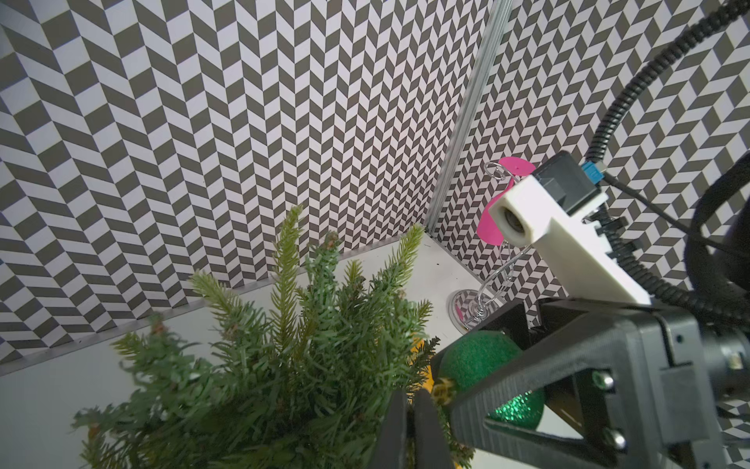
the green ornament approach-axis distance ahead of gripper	3.3 cm.
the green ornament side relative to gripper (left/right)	Right.
